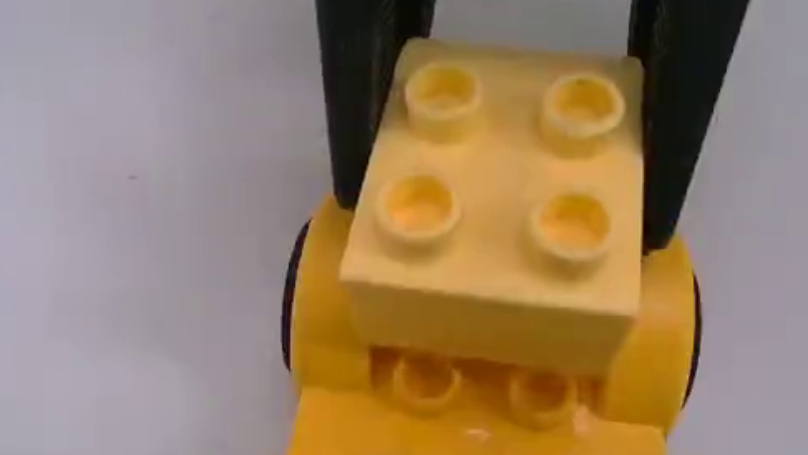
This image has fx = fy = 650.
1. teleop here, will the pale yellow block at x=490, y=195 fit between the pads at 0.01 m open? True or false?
false
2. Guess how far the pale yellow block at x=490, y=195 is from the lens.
3.0 in
